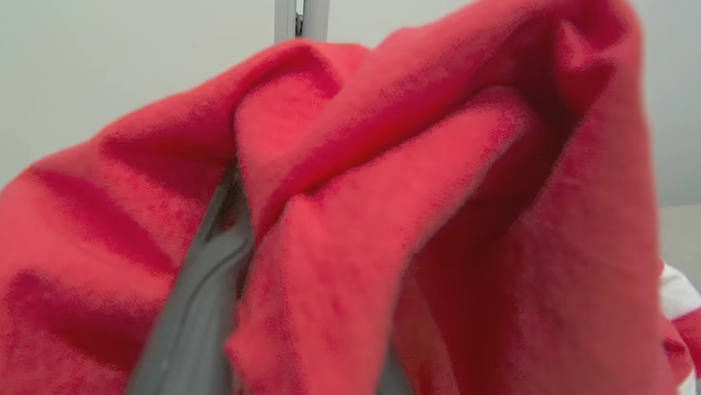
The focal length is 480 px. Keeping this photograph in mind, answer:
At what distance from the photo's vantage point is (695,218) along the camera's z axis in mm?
574

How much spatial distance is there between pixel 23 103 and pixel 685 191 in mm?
1258

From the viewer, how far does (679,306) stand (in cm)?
32.4

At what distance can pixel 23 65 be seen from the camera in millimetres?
553

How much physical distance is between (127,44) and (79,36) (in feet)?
0.206

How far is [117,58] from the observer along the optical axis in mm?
592

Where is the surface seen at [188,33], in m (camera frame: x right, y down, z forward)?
(-0.222, -0.225, 0.611)

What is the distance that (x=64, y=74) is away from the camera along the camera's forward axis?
1.891 ft

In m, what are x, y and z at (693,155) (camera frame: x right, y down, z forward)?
(0.690, -0.089, 1.054)

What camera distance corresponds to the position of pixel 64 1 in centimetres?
53.7

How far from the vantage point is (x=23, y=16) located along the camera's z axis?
1.729 feet

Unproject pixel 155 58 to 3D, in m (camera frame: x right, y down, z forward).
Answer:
(-0.269, -0.191, 0.610)

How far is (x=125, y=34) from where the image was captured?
582mm

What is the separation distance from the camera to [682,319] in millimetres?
326
